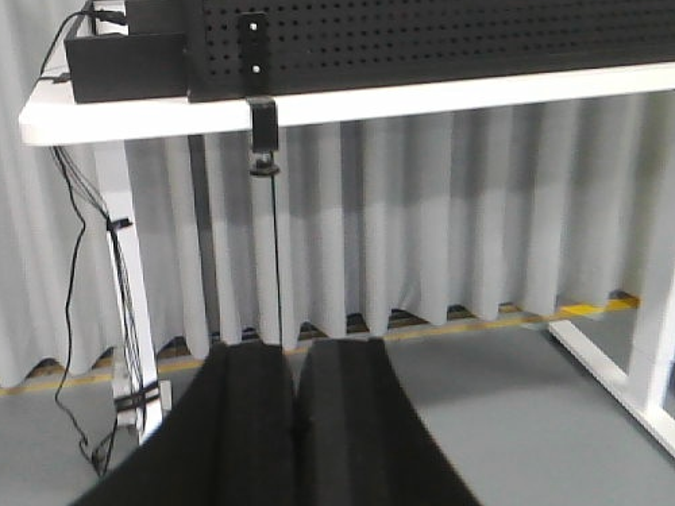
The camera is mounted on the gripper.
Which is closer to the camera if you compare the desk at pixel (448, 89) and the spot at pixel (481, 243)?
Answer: Going with the desk at pixel (448, 89).
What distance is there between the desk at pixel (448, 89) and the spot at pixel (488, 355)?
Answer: Looks like 109 cm.
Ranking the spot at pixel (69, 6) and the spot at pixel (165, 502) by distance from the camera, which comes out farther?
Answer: The spot at pixel (69, 6) sits farther back.
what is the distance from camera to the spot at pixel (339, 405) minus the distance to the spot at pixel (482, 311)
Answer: I'd say -175 cm.
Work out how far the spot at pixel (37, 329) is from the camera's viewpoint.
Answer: Close to 161 cm.
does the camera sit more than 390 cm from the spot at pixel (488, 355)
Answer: no
